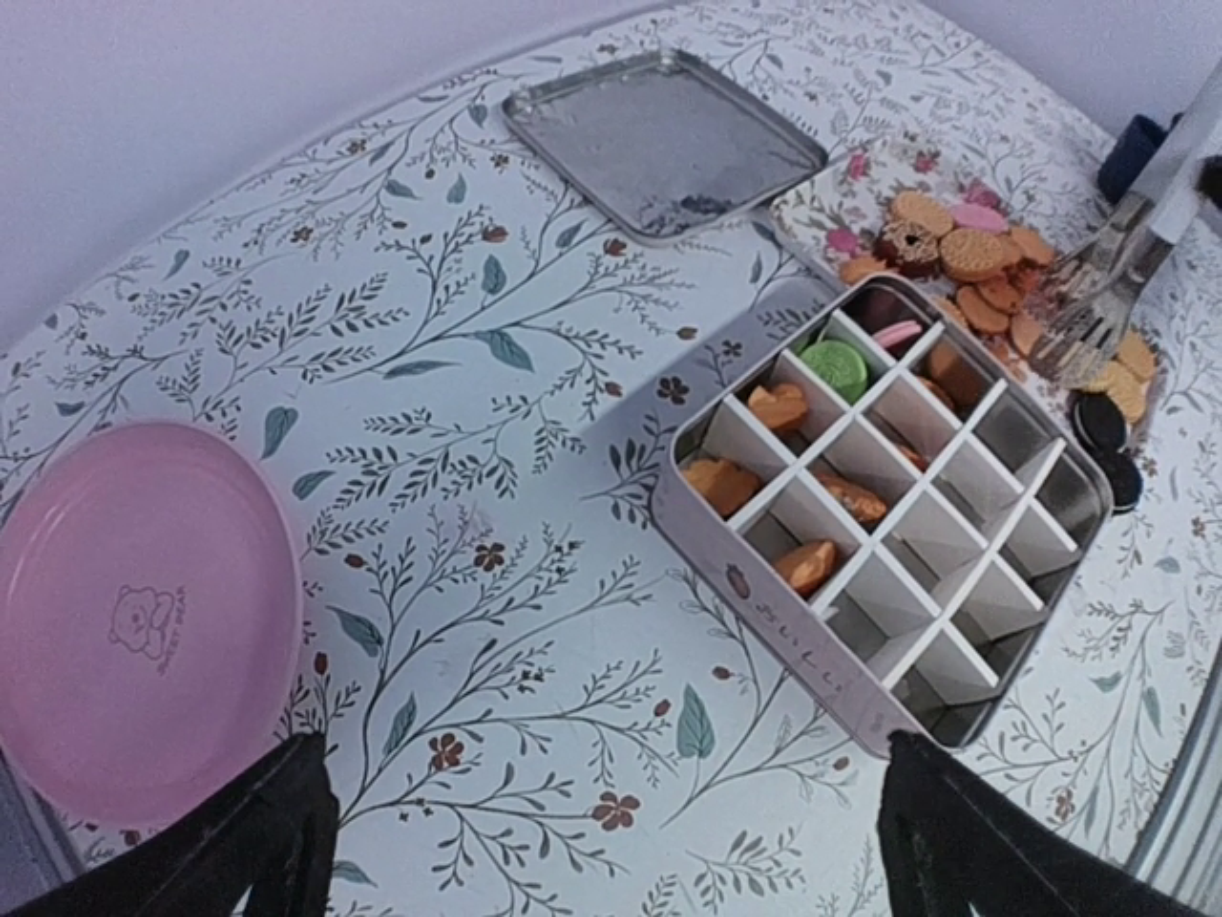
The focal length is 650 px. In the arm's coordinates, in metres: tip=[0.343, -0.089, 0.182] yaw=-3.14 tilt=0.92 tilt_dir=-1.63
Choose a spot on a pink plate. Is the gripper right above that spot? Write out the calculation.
Pink plate: pixel (149, 600)
Spot straight below the gripper: (574, 764)
Offset right in the picture: about -0.210 m
Offset up in the picture: about 0.055 m
Picture right, in the arm's axes = (cos(yaw), sin(yaw)) = (cos(-3.14), sin(-3.14)) = (-1.000, -0.002)
Picture up, in the arm's axes = (-sin(yaw), cos(yaw)) = (0.002, -1.000)
Move = offset right * picture right + offset up * picture up = -0.210 * (-1.000, -0.002) + 0.055 * (0.002, -1.000) = (0.210, -0.055) m
Target = tip + move = (0.343, -0.089) + (0.210, -0.055) = (0.553, -0.144) m
Distance to move = sqrt(0.210^2 + (-0.055)^2) = 0.217 m
Lined up (within 0.02 m)? 0.217 >= 0.02, so no
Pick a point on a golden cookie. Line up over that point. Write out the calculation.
Golden cookie: pixel (909, 205)
Spot straight below the gripper: (574, 764)
Offset right in the picture: about 0.232 m
Offset up in the picture: about 0.346 m
Picture right, in the arm's axes = (cos(yaw), sin(yaw)) = (cos(-3.14), sin(-3.14)) = (-1.000, -0.002)
Picture up, in the arm's axes = (-sin(yaw), cos(yaw)) = (0.002, -1.000)
Move = offset right * picture right + offset up * picture up = 0.232 * (-1.000, -0.002) + 0.346 * (0.002, -1.000) = (-0.231, -0.346) m
Target = tip + move = (0.343, -0.089) + (-0.231, -0.346) = (0.112, -0.435) m
Distance to move = sqrt((-0.231)^2 + (-0.346)^2) = 0.416 m
Lined up before moving (within 0.02 m)? 0.416 >= 0.02, so no
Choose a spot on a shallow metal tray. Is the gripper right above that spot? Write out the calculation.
Shallow metal tray: pixel (669, 144)
Spot straight below the gripper: (574, 764)
Offset right in the picture: about 0.060 m
Offset up in the picture: about 0.394 m
Picture right, in the arm's axes = (cos(yaw), sin(yaw)) = (cos(-3.14), sin(-3.14)) = (-1.000, -0.002)
Picture up, in the arm's axes = (-sin(yaw), cos(yaw)) = (0.002, -1.000)
Move = offset right * picture right + offset up * picture up = 0.060 * (-1.000, -0.002) + 0.394 * (0.002, -1.000) = (-0.059, -0.394) m
Target = tip + move = (0.343, -0.089) + (-0.059, -0.394) = (0.284, -0.483) m
Distance to move = sqrt((-0.059)^2 + (-0.394)^2) = 0.398 m
Lined up (within 0.02 m)? 0.398 >= 0.02, so no
